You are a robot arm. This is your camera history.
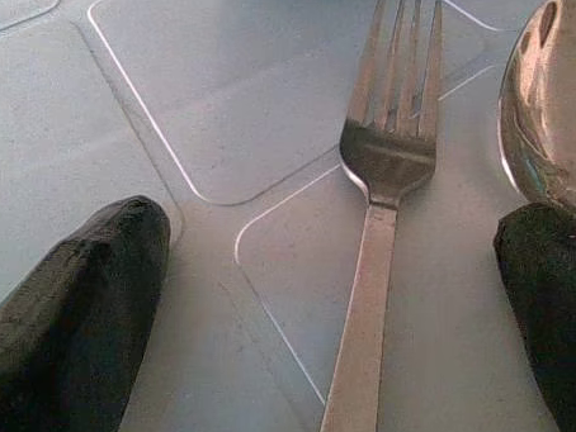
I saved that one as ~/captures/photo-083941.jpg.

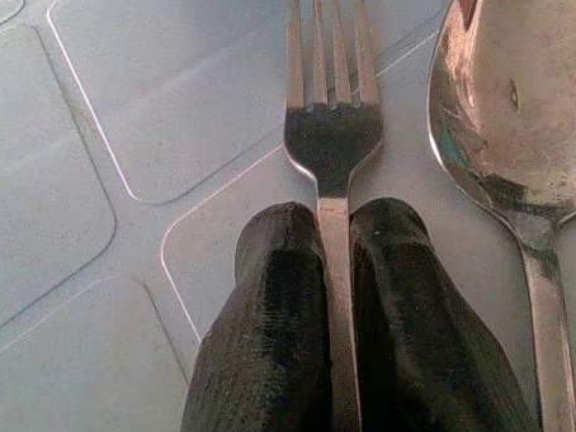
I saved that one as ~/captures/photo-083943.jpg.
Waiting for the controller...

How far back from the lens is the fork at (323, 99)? ~12.3 cm
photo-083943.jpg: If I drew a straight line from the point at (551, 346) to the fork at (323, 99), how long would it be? ~7.1 cm
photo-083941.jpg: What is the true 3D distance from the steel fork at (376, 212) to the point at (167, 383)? ~5.2 cm
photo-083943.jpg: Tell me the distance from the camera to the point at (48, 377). ~10.1 cm
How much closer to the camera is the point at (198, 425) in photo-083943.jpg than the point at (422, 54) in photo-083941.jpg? 8.2 cm
